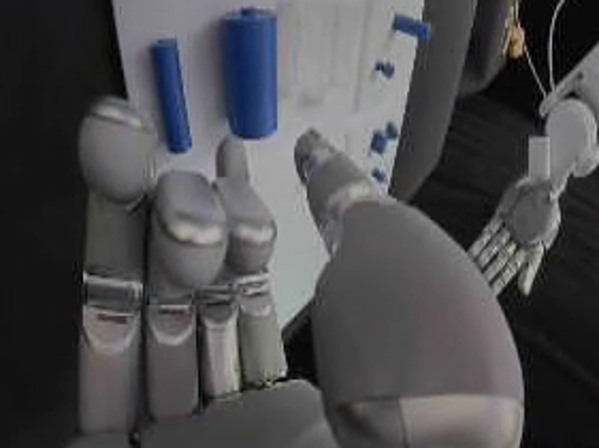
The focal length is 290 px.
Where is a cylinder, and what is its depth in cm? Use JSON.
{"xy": [250, 71], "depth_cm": 14.4}
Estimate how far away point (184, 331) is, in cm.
8.7
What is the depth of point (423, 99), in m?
0.458
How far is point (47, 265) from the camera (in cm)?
13.2
